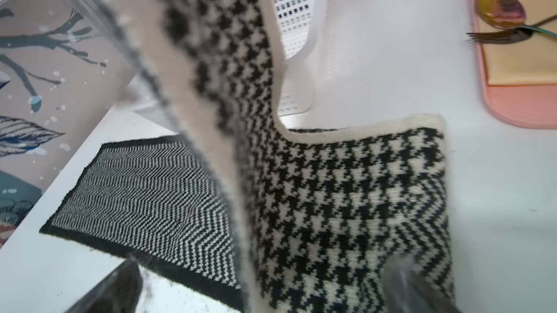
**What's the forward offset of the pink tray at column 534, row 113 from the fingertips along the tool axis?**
Around 14.1 cm forward.

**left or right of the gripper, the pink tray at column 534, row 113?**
Right!

